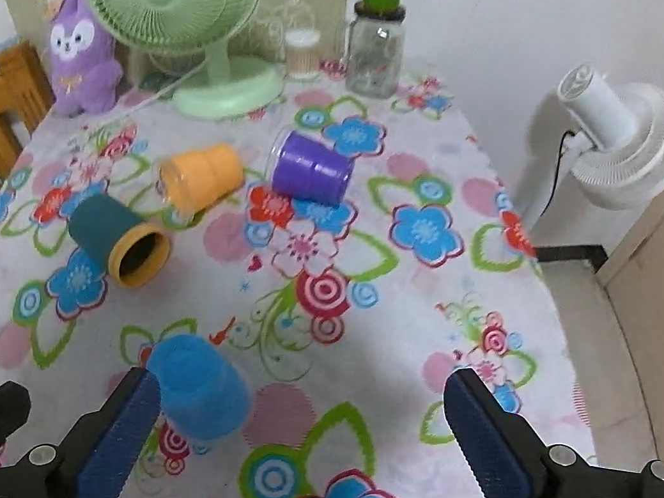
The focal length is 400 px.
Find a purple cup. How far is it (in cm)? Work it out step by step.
Position in the image: (311, 171)
Edges: (277, 159), (348, 184)
Apparent size = sqrt((348 - 277)**2 + (184 - 159)**2) = 75 px
Real size ~ 7.5 cm
Distance from the camera = focal length * real size / apparent size = 400 * 7.5 / 75 = 40.0 cm
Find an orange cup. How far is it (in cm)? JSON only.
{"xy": [202, 178], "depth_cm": 38.3}
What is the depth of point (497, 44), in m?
0.601
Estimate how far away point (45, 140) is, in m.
0.536
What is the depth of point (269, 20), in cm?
57.1
